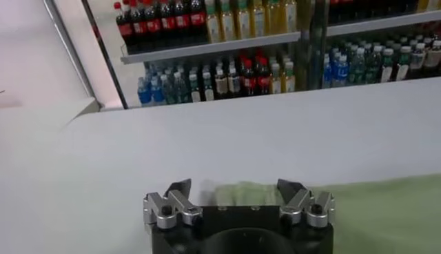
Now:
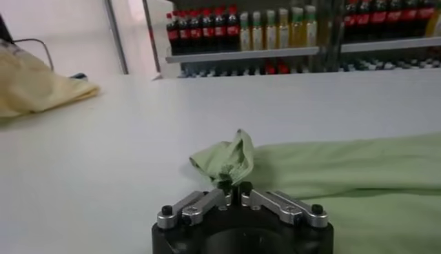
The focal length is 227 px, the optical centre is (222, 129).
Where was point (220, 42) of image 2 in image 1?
[184, 34]
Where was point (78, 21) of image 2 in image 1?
[9, 16]
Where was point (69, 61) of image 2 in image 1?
[9, 67]
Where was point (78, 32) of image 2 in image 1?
[14, 30]
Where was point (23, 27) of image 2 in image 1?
out of view
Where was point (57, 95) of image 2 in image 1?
out of view
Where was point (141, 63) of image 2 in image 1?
[100, 61]
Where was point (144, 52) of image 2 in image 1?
hidden
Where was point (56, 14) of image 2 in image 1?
out of view
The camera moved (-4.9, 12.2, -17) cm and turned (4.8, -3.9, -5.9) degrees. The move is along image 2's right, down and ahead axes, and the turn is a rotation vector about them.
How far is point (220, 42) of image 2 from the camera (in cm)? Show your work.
Same point in image 1: (184, 34)
Lens distortion: small
With the camera's turn undone = (184, 34) rotated by (-4.8, 3.9, 5.9) degrees = (209, 54)
Parallax in y = 54 - 42 = 12 px
Pixels from centre = 54 - 129 = -75 px
Depth = (focal length * move down - pixels from centre * move ahead) / parallax = (227 * 12.2 - (-75) * (-17)) / 12 = (2769.4 - 1275) / 12 = 1494.4 / 12 = 124.5 cm
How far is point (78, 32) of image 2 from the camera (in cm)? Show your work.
Same point in image 1: (14, 30)
Lens distortion: small
With the camera's turn undone = (14, 30) rotated by (-4.8, 3.9, 5.9) degrees = (56, 38)
Parallax in x = 56 - 78 = -22 px
Pixels from centre = 56 - 222 = -166 px
Depth = (focal length * move right - pixels from centre * move ahead) / parallax = (227 * (-4.9) - (-166) * (-17)) / (-22) = (-1112.3 - 2822) / (-22) = -3934.3 / (-22) = 178.8 cm
